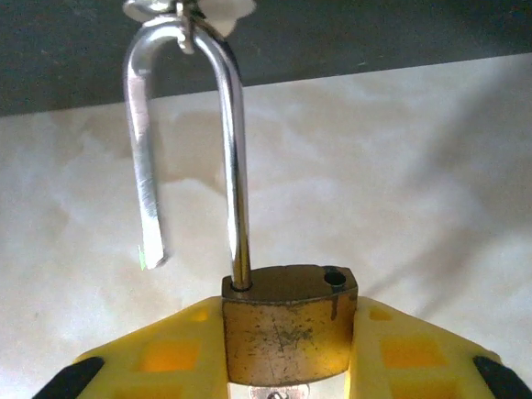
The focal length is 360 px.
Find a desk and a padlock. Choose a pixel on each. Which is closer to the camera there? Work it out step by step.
Desk: pixel (425, 188), depth ≈ 10.7 cm
Padlock: pixel (287, 312), depth ≈ 7.7 cm
Comparison: 7.7 < 10.7
Closer: padlock
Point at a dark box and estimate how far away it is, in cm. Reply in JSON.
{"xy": [397, 14], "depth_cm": 8.2}
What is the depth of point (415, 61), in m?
0.106
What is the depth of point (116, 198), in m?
0.127
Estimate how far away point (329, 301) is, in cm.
7.8
